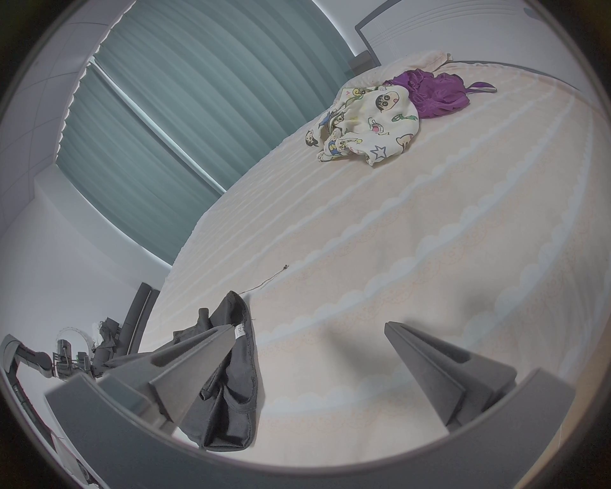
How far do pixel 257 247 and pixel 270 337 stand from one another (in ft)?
0.598

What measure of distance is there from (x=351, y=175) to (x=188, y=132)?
1.692 meters

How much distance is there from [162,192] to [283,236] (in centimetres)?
199.6

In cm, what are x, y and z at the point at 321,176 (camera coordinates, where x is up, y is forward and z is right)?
(14.2, 32.7, 3.4)

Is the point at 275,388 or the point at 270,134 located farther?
the point at 270,134

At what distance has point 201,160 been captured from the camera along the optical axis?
1.322m

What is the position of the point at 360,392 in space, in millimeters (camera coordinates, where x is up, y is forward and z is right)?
(-107, 92, 40)

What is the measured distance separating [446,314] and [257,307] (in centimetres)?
20.9

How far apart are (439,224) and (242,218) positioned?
1.594 ft

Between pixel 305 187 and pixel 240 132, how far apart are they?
138.4cm

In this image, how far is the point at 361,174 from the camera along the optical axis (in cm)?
24.8

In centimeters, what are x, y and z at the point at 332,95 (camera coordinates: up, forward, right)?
(134.5, 115.8, 24.9)

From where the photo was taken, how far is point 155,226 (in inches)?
64.73

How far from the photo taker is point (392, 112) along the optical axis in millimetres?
234

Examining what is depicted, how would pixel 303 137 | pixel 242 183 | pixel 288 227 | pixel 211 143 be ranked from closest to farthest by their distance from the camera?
pixel 288 227 → pixel 303 137 → pixel 242 183 → pixel 211 143

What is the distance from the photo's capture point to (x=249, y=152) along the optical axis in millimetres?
1377

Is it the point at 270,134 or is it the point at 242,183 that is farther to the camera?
the point at 270,134

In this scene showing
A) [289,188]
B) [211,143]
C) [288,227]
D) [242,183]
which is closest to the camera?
[288,227]

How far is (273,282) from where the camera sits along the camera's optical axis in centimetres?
22.5

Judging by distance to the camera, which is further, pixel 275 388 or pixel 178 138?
pixel 178 138

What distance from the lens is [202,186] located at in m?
1.488

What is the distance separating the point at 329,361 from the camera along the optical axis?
0.120m

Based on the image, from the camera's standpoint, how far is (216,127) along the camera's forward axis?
1.163 meters
